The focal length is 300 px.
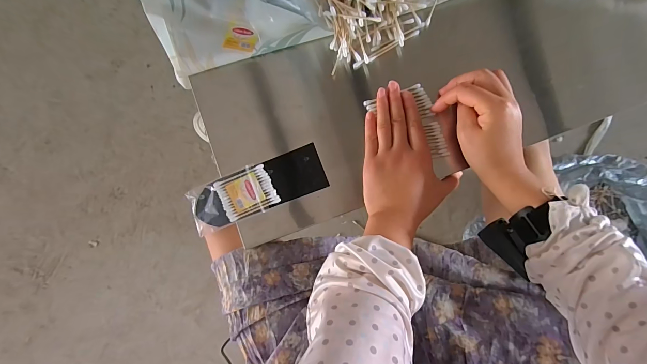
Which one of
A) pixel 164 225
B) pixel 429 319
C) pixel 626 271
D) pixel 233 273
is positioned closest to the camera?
pixel 626 271

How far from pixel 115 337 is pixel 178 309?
0.790ft

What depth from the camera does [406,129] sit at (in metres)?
0.356

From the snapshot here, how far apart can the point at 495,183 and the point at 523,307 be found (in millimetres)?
138

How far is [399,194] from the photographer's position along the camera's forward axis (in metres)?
0.337

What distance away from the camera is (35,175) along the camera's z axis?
1051mm

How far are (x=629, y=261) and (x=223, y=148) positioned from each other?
1.400 feet

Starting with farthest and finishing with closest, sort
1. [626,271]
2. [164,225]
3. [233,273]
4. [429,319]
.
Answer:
[164,225] > [233,273] > [429,319] > [626,271]

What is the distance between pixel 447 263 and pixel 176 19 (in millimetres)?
497

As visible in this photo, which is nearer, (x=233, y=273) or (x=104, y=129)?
(x=233, y=273)

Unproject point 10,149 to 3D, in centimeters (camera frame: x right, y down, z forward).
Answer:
(-111.2, -11.5, 106.4)

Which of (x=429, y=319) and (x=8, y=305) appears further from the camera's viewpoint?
(x=8, y=305)

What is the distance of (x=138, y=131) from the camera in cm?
98.3

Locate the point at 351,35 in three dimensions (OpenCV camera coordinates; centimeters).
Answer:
(3.5, -18.2, 37.4)

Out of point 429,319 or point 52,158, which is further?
point 52,158

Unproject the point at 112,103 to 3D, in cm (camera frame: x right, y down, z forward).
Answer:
(-72.0, -26.9, 102.3)

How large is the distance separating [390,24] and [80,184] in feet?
3.742

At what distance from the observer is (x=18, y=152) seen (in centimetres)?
106.2

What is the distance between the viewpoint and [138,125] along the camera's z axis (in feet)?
3.232

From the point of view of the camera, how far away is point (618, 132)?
2.662 ft

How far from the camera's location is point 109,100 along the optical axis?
102.4cm

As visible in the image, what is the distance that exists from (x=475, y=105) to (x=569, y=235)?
0.484 feet

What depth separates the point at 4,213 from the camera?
3.386ft
